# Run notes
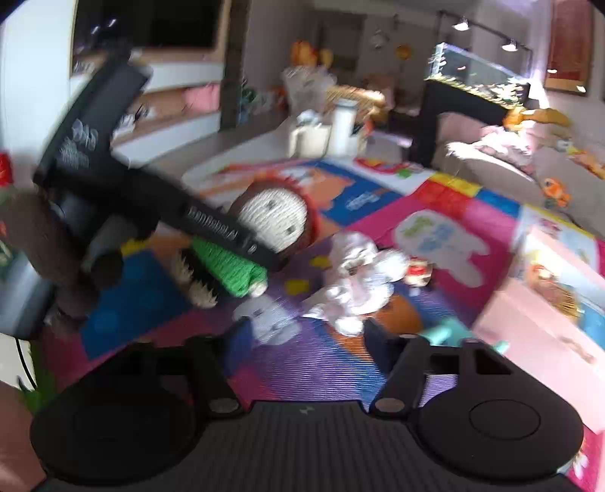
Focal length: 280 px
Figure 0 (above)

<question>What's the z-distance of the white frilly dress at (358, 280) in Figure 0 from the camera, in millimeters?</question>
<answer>~200mm.</answer>
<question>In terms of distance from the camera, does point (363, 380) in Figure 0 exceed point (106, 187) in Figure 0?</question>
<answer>Yep.</answer>
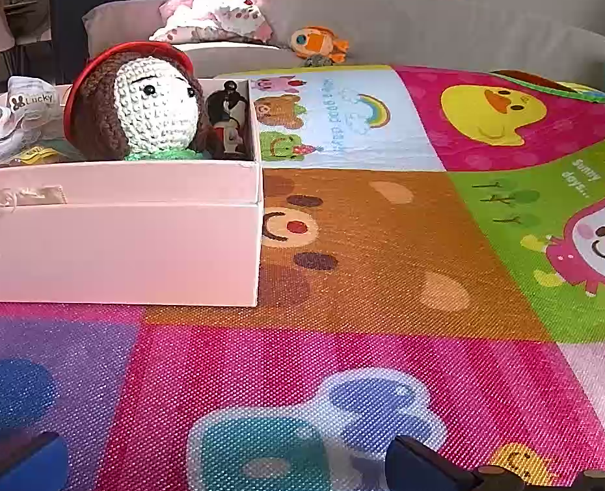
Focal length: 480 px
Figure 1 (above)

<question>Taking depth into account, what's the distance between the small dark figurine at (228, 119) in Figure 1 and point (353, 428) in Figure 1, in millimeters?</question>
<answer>~209mm.</answer>
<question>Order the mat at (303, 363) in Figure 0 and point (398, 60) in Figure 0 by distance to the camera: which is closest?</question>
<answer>The mat at (303, 363) in Figure 0.</answer>
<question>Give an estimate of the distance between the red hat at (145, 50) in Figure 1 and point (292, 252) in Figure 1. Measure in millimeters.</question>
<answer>~133mm.</answer>
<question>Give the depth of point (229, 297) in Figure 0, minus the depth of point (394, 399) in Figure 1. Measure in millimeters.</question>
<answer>44mm.</answer>
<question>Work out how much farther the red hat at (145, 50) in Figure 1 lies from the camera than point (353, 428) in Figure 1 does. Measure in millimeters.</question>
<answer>~66mm.</answer>
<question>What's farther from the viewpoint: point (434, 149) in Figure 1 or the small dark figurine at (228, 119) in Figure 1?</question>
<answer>Point (434, 149) in Figure 1.</answer>
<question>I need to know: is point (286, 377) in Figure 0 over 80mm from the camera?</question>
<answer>Yep.</answer>
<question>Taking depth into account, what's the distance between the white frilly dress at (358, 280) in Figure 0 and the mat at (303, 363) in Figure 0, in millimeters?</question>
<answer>~70mm.</answer>
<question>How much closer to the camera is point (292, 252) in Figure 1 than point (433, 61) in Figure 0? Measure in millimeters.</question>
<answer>1529mm.</answer>
